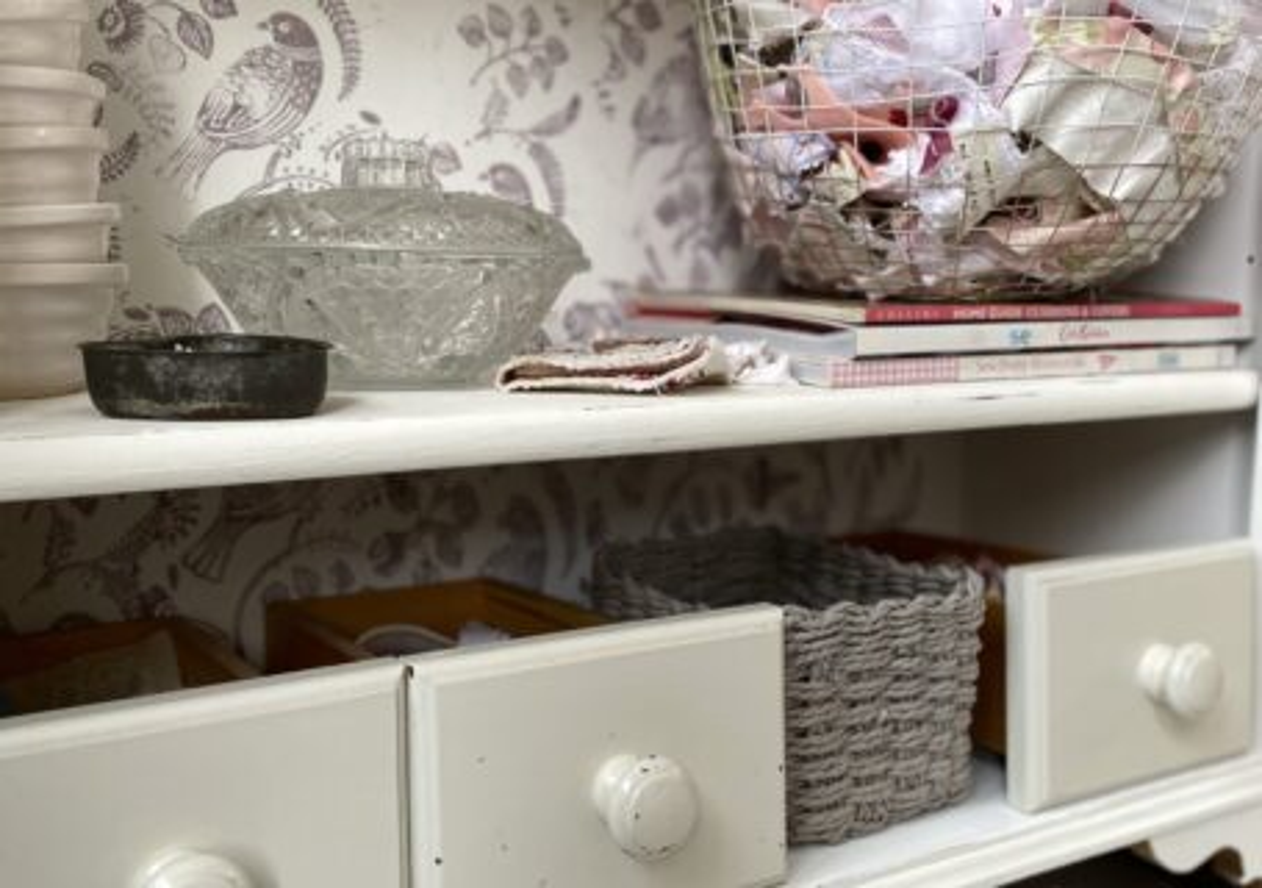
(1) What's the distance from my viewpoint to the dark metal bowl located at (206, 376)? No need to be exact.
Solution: 87 cm
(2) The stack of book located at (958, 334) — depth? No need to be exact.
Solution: 107 cm
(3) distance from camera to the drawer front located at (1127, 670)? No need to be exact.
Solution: 109 cm
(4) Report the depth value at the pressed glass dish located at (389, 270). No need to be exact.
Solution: 99 cm
